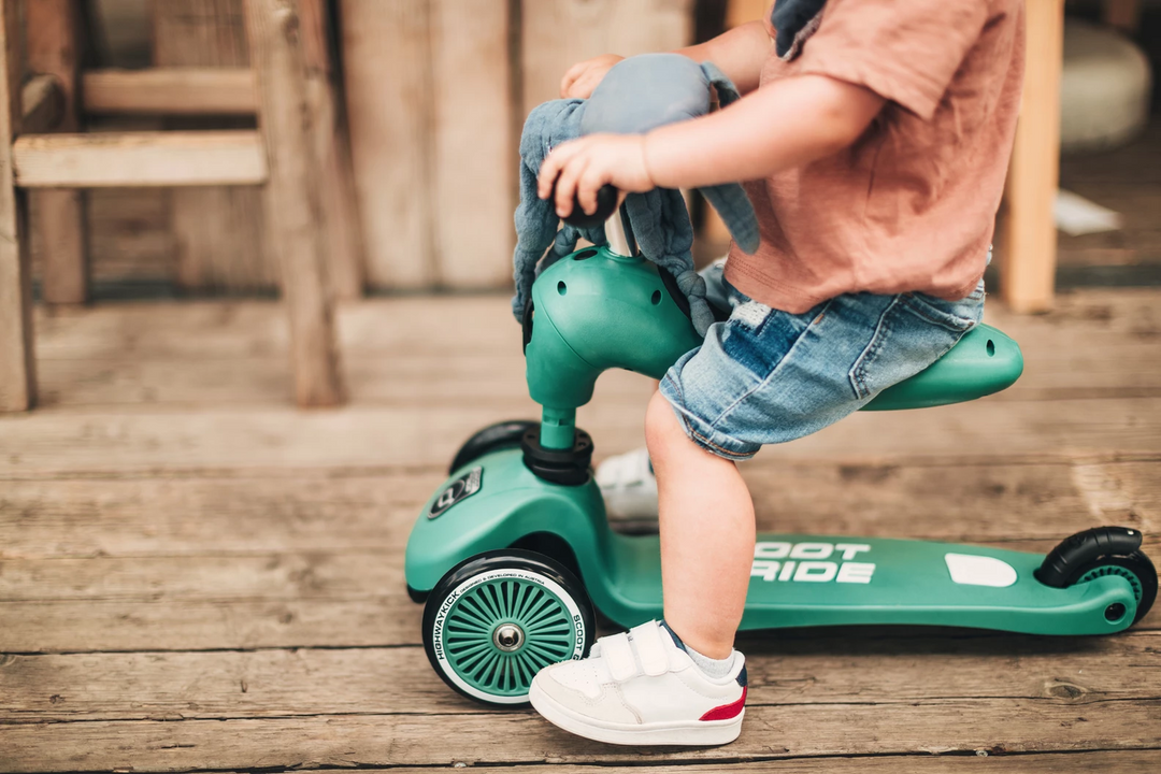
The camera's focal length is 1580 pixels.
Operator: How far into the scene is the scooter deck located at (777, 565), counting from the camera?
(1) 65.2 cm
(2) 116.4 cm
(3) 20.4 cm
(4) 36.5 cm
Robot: 2
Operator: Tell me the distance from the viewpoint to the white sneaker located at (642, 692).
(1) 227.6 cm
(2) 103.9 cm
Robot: 2
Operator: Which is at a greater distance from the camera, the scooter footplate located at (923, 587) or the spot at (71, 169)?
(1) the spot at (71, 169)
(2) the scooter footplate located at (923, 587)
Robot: 1
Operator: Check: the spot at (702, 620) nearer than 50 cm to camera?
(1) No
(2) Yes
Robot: 1
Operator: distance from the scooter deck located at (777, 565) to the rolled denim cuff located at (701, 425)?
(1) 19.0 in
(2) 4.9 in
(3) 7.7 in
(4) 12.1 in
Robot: 3
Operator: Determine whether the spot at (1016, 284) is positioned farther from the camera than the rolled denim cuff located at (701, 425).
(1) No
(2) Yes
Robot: 2
